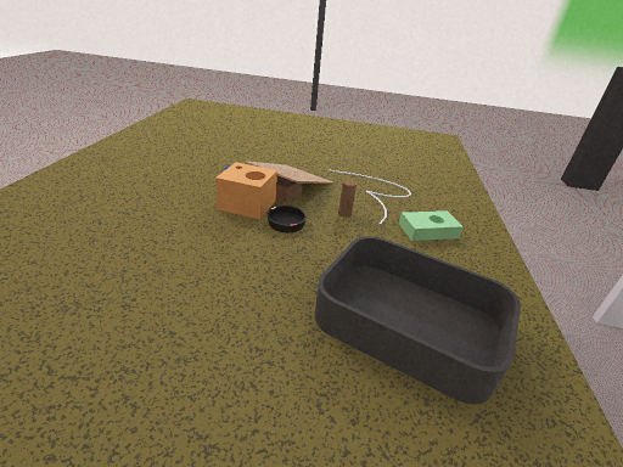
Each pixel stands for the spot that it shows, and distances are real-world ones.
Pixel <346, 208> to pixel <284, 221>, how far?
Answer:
0.12 m.
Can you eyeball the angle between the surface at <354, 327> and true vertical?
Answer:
0 degrees.
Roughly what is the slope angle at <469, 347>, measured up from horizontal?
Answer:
0 degrees.
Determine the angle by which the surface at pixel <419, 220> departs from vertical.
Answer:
89 degrees.
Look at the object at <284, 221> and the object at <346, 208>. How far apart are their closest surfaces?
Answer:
0.07 m.
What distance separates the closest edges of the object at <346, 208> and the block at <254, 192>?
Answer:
0.13 m.
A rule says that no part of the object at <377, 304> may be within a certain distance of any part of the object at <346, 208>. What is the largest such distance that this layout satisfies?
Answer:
0.15 m.
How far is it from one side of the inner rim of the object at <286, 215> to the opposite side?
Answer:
0.06 m.
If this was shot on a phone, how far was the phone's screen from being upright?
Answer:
33 degrees.
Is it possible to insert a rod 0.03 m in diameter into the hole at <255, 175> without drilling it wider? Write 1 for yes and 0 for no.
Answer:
1
